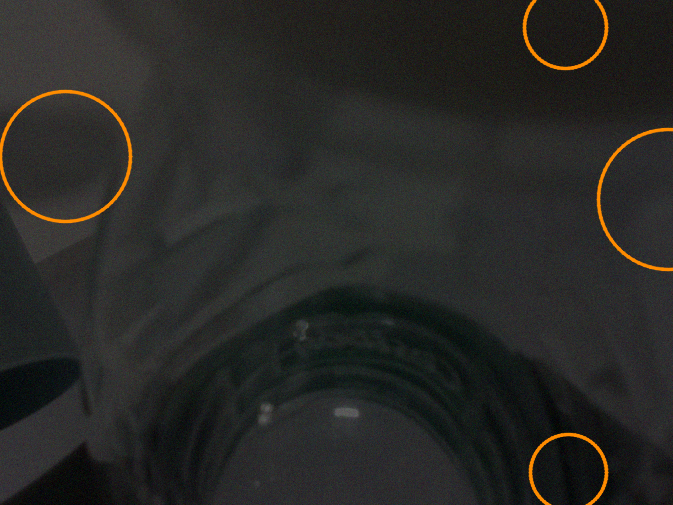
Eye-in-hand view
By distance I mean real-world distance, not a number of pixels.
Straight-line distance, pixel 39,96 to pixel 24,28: 3 cm.
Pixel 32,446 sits 37 cm from the camera.
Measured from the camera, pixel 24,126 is 24 cm away.
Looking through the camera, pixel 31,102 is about 24 cm away.
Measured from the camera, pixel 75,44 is 23 cm away.
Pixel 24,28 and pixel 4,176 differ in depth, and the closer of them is pixel 24,28.
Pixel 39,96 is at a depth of 24 cm.
